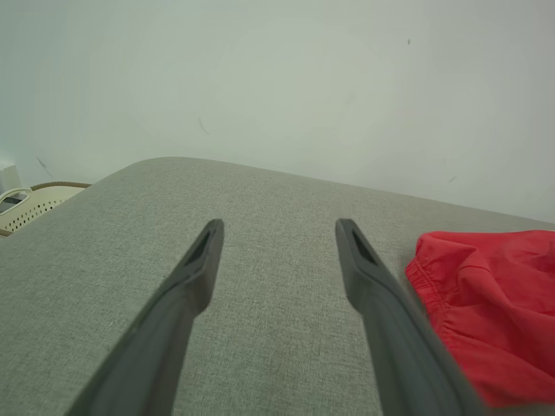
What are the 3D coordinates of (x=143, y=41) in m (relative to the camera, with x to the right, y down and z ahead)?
(-0.274, -0.341, 0.569)

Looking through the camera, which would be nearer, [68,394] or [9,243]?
[68,394]

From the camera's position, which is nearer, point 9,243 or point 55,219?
point 9,243

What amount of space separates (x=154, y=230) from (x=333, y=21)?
19.29 inches

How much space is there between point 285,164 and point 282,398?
519mm

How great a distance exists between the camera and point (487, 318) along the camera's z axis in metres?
0.19

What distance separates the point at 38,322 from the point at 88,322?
0.04m

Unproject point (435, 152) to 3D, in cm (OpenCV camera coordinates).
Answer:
(33.1, -11.6, 58.6)

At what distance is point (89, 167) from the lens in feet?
2.31

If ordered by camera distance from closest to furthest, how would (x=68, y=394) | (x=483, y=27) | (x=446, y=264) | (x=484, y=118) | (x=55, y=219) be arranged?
(x=68, y=394) < (x=446, y=264) < (x=55, y=219) < (x=483, y=27) < (x=484, y=118)

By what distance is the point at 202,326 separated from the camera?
197 millimetres

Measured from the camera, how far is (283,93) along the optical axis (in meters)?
0.58

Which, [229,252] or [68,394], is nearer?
[68,394]

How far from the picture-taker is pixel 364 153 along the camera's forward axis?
60.5 cm

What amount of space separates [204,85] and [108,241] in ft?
1.43

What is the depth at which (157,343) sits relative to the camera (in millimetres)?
61

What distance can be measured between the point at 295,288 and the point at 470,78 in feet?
1.80

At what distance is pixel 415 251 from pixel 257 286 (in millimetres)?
163

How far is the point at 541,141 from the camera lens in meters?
0.55

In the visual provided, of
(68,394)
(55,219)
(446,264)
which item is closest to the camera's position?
(68,394)

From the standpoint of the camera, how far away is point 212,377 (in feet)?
0.56

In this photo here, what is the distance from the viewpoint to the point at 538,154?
559 mm

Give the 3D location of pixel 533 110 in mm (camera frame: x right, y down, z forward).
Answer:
(495, -189, 529)
